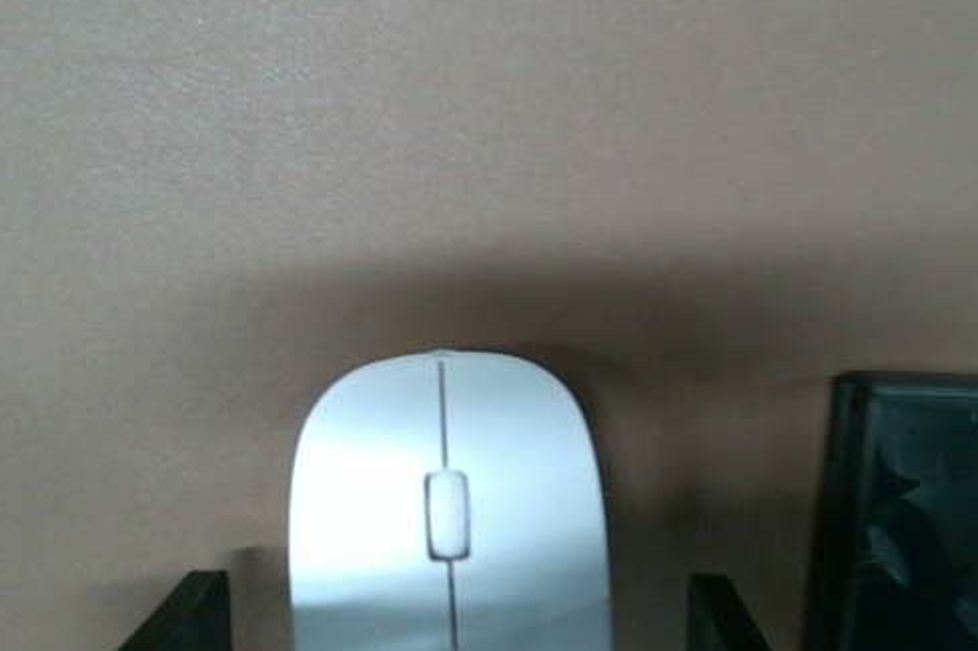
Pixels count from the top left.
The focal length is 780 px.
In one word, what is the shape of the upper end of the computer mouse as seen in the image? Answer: Rounded
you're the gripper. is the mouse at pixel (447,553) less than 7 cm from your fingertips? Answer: Yes.
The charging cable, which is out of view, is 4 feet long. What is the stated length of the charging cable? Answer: The charging cable is stated to be 4 feet long.
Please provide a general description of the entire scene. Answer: A pale, silvery-white computer mouse with a scroll wheel rests on a plain brownish surface. A dark, glossy object with a straight-edged border is partly visible at the right, and the dark tips of a gripper appear at the bottom. Soft shadows fall across the surface around the mouse.
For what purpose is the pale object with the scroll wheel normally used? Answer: It is normally used to move a pointer and select items on a computer.
